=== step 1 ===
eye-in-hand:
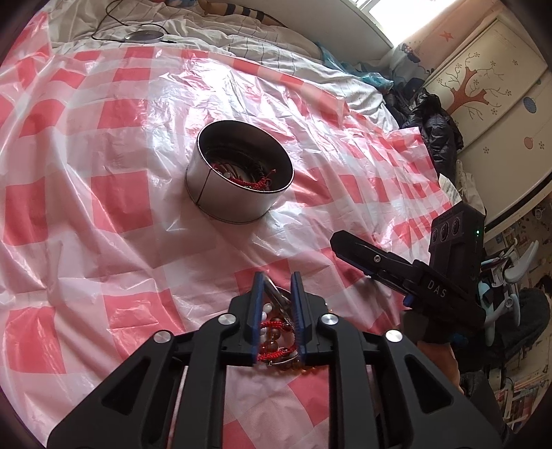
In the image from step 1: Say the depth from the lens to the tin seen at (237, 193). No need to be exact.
approx. 168 millimeters
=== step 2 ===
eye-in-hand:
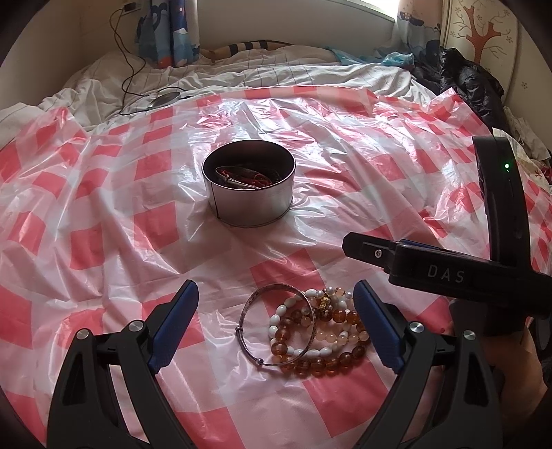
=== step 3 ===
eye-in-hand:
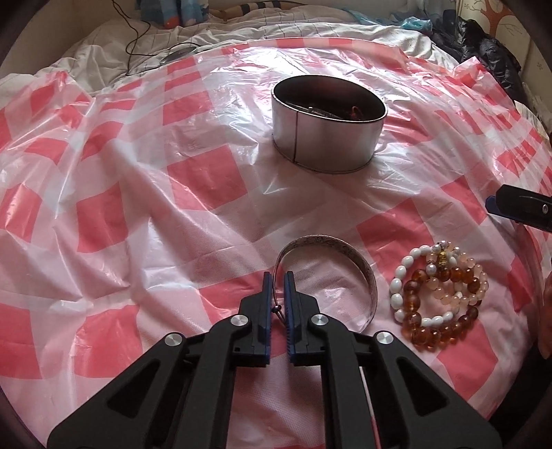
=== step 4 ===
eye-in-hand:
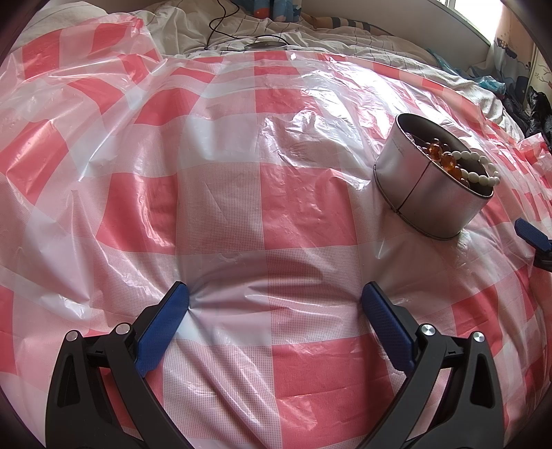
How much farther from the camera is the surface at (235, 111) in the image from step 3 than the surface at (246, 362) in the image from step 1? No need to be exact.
130 millimeters
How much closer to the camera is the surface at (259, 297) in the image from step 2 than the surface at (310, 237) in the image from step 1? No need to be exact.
65 millimeters
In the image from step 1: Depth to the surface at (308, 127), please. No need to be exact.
approx. 383 millimeters
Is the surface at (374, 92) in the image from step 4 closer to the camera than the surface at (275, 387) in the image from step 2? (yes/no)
no
